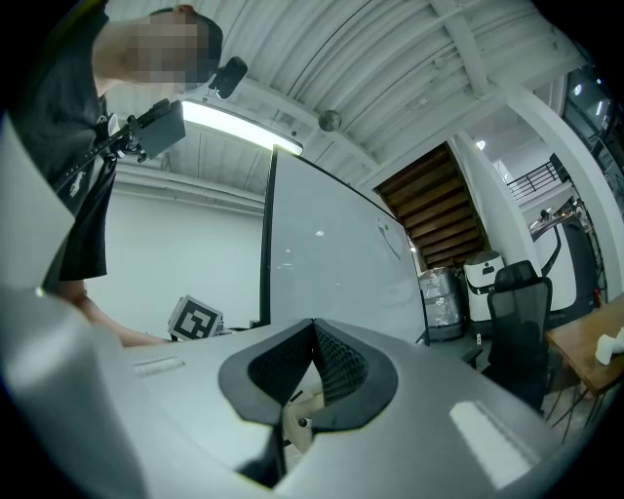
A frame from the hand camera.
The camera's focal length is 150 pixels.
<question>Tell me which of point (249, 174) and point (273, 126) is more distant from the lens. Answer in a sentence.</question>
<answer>The farther one is point (249, 174).</answer>
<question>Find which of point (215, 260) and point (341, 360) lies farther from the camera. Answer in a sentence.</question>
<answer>That's point (215, 260).</answer>
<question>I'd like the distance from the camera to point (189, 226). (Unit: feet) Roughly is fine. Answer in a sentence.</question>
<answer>It's 6 ft away.</answer>
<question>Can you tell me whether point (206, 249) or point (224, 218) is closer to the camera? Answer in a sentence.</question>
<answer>Point (206, 249) sits closer.</answer>
